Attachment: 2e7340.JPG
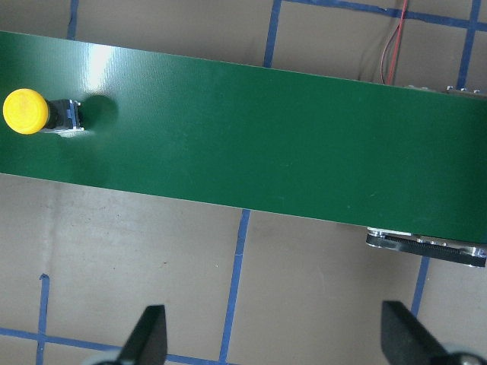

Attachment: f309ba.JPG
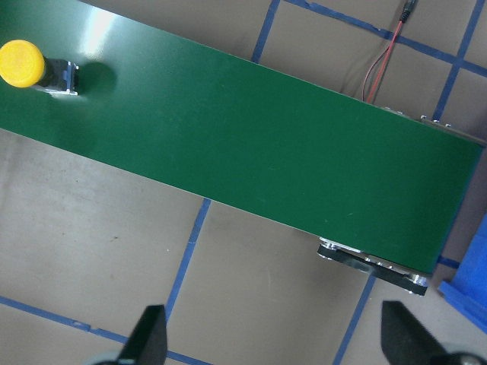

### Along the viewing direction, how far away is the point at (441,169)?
Approximately 375 millimetres.

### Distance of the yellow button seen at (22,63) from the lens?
Depth: 297 millimetres.

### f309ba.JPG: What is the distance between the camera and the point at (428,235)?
That's 384 millimetres.

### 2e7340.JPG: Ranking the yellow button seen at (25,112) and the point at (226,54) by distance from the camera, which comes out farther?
The more distant is the point at (226,54).

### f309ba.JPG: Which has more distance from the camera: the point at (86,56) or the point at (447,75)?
The point at (447,75).

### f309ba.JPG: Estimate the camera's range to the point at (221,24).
Around 423 millimetres.

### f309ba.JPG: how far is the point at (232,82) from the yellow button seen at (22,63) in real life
186 millimetres

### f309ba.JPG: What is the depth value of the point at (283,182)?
It's about 373 millimetres away.

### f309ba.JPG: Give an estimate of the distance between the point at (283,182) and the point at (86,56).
Approximately 238 millimetres.

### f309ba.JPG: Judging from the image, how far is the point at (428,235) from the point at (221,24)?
Around 338 millimetres.

